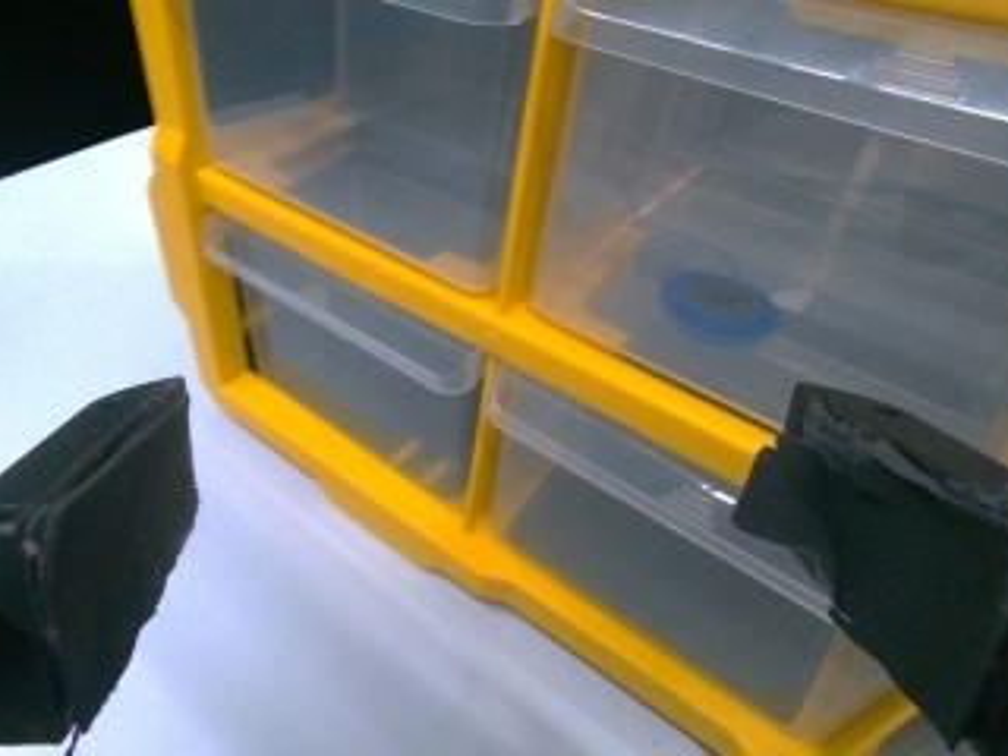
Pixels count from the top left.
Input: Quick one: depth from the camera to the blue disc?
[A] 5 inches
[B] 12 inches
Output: [A]
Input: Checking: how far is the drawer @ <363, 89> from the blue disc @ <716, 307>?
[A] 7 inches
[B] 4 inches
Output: [B]
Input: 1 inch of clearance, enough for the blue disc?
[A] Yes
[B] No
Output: [A]
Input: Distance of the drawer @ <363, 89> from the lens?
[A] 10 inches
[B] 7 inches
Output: [B]
